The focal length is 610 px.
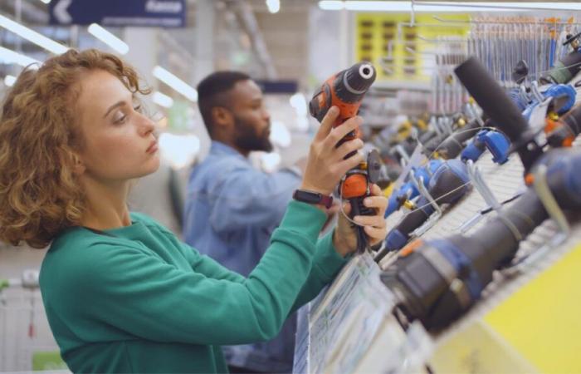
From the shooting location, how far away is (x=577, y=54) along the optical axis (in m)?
1.25

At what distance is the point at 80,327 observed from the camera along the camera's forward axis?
1.11 meters

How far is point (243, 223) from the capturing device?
2350 millimetres

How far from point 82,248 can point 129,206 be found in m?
0.61

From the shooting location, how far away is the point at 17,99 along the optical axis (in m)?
1.20

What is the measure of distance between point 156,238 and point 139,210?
2.93 meters

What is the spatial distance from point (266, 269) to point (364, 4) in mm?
2330

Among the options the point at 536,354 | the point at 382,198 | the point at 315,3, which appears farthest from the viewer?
the point at 315,3

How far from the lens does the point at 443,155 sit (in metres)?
1.49

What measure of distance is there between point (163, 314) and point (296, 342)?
0.46m

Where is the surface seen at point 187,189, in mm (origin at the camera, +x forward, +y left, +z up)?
(2662, 450, -13)

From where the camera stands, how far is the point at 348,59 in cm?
485

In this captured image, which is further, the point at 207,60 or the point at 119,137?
the point at 207,60

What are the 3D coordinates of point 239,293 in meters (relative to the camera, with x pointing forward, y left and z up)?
(1.08, 0.09, -0.19)

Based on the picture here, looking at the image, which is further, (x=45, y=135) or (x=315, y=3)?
(x=315, y=3)

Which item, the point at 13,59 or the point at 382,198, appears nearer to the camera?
the point at 382,198

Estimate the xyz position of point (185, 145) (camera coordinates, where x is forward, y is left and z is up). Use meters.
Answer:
(17.02, 2.95, 1.18)

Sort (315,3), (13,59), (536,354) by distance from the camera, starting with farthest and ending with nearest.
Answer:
(315,3)
(13,59)
(536,354)

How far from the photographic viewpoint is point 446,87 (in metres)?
2.44

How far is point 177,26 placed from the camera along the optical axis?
5180mm

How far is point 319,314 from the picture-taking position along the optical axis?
48.1 inches

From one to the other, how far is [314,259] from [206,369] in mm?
389

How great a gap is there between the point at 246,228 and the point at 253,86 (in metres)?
0.79
